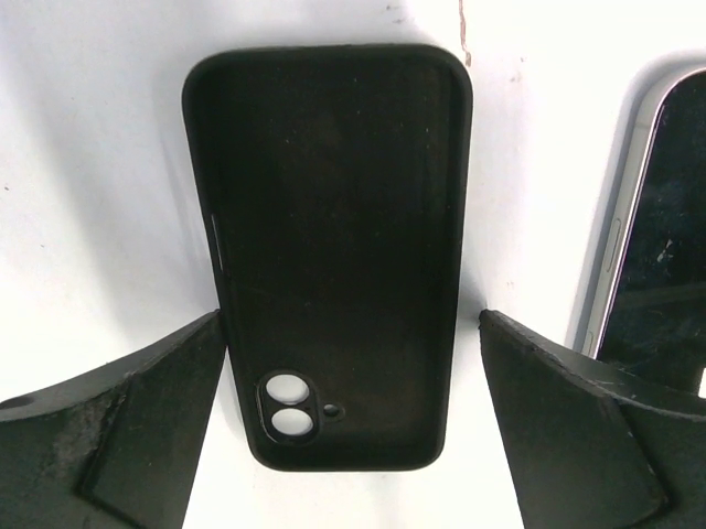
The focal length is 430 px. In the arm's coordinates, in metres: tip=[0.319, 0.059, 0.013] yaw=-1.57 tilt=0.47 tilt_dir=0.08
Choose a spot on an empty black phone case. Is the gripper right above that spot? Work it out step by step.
Empty black phone case: pixel (331, 254)
Where the gripper would land: (351, 319)
Gap right in the image ≈ -0.005 m
Gap up in the image ≈ 0.030 m
Image right, in the arm's axes = (cos(yaw), sin(yaw)) = (cos(-1.57), sin(-1.57)) = (0.001, -1.000)
Image up, in the arm's axes = (-sin(yaw), cos(yaw)) = (1.000, 0.001)
Move = gap right × image right + gap up × image up = -0.005 × (0.001, -1.000) + 0.030 × (1.000, 0.001) = (0.030, 0.005) m
Target = tip + move = (0.319, 0.059) + (0.030, 0.005) = (0.349, 0.064) m
Length of the move = √(0.030² + 0.005²) = 0.030 m
Lined up (within 0.02 m)? 0.030 ≥ 0.02, so no
